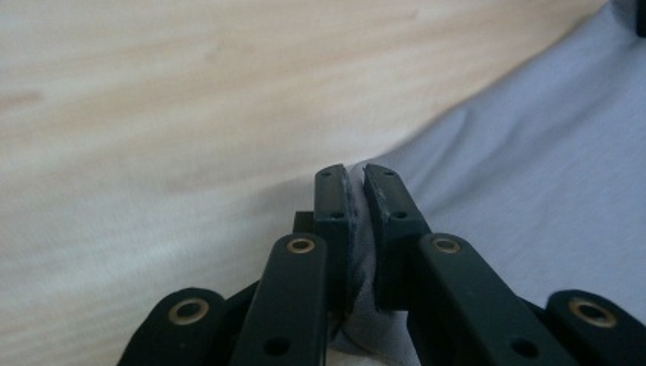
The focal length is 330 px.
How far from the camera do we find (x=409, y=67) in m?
0.161

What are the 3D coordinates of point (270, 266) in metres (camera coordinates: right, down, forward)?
(-0.010, 0.016, 0.066)

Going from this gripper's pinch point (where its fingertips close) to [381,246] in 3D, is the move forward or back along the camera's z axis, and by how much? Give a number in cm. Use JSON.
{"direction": "back", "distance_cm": 3.6}

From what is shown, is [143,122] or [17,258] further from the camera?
[143,122]

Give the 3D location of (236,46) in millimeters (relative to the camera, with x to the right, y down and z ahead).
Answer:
(-39, -63, 151)

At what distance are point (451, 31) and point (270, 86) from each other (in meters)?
0.106

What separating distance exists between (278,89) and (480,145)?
0.291ft

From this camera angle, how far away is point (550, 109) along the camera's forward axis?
16.0 centimetres

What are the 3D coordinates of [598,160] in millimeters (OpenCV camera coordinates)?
(119, -10, 142)

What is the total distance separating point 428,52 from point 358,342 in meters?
0.143

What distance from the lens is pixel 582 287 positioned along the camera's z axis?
4.28 inches

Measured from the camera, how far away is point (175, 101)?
134 mm

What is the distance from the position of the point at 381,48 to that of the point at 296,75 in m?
0.048

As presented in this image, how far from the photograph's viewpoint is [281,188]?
125 millimetres

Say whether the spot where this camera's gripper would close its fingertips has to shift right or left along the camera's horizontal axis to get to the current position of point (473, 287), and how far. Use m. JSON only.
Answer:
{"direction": "right", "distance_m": 0.017}

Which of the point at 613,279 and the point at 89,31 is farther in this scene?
the point at 89,31

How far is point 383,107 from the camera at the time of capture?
148mm

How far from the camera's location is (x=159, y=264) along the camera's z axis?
4.23 inches

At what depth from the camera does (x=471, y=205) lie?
11.8 cm

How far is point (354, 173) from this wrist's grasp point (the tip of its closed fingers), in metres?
0.017

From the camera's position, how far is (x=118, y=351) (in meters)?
0.096

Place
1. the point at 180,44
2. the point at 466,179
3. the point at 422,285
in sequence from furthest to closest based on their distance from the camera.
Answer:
the point at 180,44
the point at 466,179
the point at 422,285

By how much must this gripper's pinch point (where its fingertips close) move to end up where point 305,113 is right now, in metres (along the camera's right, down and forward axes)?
(-0.017, -0.037, 0.027)

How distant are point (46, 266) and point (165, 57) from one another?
92 millimetres

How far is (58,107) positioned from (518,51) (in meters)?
0.219

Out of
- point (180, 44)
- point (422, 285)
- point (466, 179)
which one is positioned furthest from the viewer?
point (180, 44)
